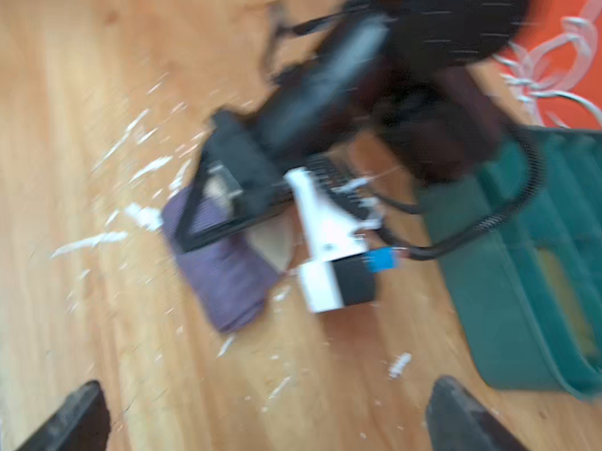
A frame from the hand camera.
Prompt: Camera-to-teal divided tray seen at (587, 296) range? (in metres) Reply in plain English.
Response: Looks like 0.360 m.

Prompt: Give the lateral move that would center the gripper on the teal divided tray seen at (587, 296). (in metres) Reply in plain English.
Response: Roughly 0.304 m right.

